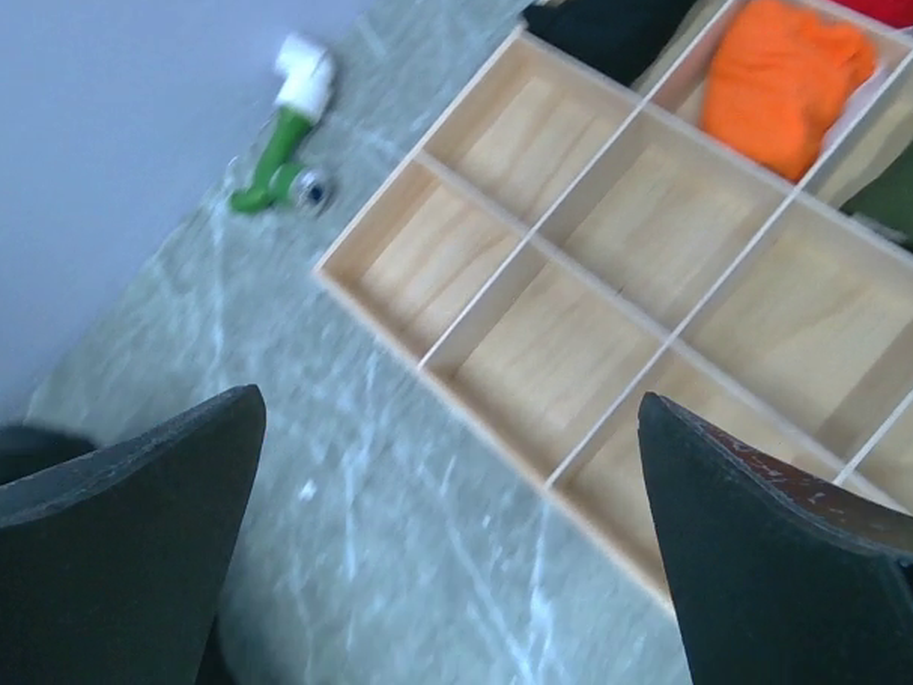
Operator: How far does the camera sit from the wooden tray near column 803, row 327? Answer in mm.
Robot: Approximately 392 millimetres.
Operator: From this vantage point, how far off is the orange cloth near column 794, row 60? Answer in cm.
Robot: Approximately 38.7 centimetres.
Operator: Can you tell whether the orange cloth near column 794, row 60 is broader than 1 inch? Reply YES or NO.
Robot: YES.
